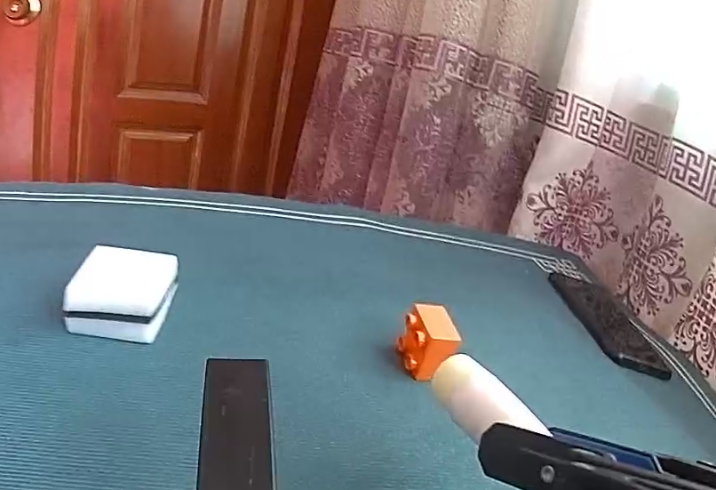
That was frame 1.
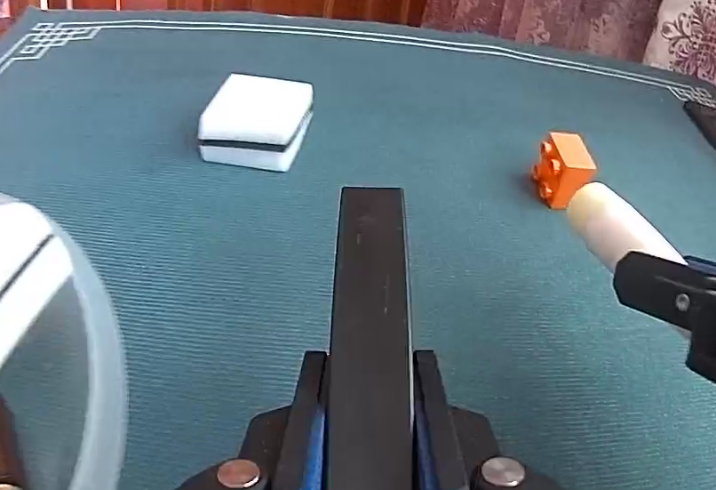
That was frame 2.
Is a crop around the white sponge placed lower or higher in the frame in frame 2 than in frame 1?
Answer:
higher
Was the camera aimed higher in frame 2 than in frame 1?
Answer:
no
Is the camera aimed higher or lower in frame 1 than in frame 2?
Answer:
higher
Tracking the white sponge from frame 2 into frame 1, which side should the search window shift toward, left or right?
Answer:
left
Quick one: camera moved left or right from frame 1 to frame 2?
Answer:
left
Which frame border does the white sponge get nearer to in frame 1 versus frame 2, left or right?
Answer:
left
